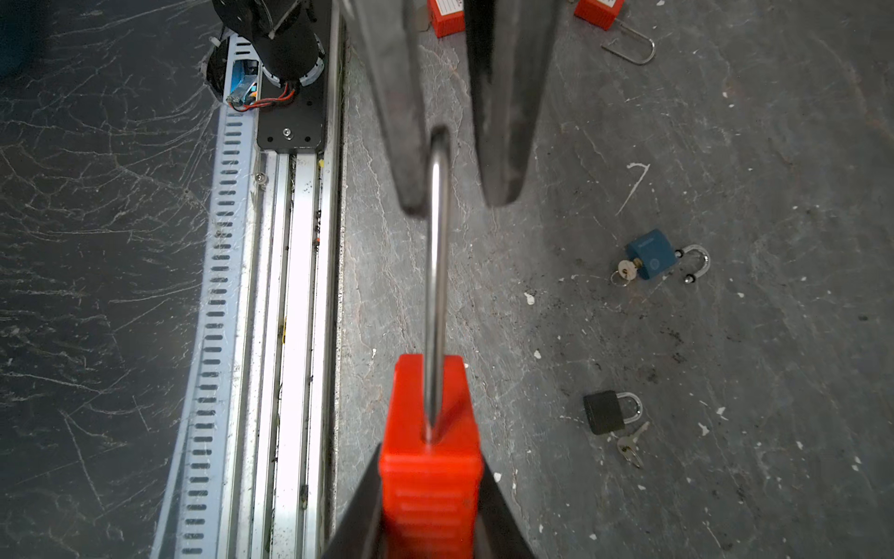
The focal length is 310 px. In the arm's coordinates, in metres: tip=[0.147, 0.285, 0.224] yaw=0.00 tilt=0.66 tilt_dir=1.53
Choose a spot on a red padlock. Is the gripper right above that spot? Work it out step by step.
Red padlock: at (431, 479)
Where the gripper would land: (417, 379)
Offset right in the picture ≈ 0.000 m
Offset up in the picture ≈ 0.008 m (measured parallel to the ground, though from here the point appears below the landing spot)
Picture right, in the arm's axes = (cos(yaw), sin(yaw)) = (cos(0.00), sin(0.00)) = (1.000, 0.000)
Picture up, in the arm's axes = (-sin(yaw), cos(yaw)) = (0.000, 1.000)
Move = offset right * picture right + offset up * picture up = 0.000 * (1.000, 0.000) + 0.008 * (0.000, 1.000) = (0.000, 0.008) m
Target = tip + move = (0.147, 0.285) + (0.000, 0.008) = (0.147, 0.293) m
Distance to move = sqrt(0.000^2 + 0.008^2) = 0.008 m
Lined up (within 0.02 m)? 0.008 < 0.02, so yes
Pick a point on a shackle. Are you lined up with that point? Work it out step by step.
Shackle: at (438, 270)
Where the gripper would land: (417, 379)
Offset right in the picture ≈ 0.001 m
Offset up in the picture ≈ 0.044 m
Picture right, in the arm's axes = (cos(yaw), sin(yaw)) = (cos(0.00), sin(0.00)) = (1.000, 0.000)
Picture up, in the arm's axes = (-sin(yaw), cos(yaw)) = (0.000, 1.000)
Move = offset right * picture right + offset up * picture up = 0.001 * (1.000, 0.000) + 0.044 * (0.000, 1.000) = (0.001, 0.044) m
Target = tip + move = (0.147, 0.285) + (0.001, 0.044) = (0.148, 0.329) m
Distance to move = sqrt(0.001^2 + 0.044^2) = 0.044 m
Lined up (within 0.02 m)? 0.044 >= 0.02, so no
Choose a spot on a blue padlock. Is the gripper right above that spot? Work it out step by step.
Blue padlock: at (651, 254)
Where the gripper would land: (417, 379)
Offset right in the picture ≈ 0.232 m
Offset up in the picture ≈ 0.113 m
Picture right, in the arm's axes = (cos(yaw), sin(yaw)) = (cos(0.00), sin(0.00)) = (1.000, 0.000)
Picture up, in the arm's axes = (-sin(yaw), cos(yaw)) = (0.000, 1.000)
Move = offset right * picture right + offset up * picture up = 0.232 * (1.000, 0.000) + 0.113 * (0.000, 1.000) = (0.232, 0.113) m
Target = tip + move = (0.147, 0.285) + (0.232, 0.113) = (0.379, 0.398) m
Distance to move = sqrt(0.232^2 + 0.113^2) = 0.258 m
Lined up (within 0.02 m)? 0.258 >= 0.02, so no
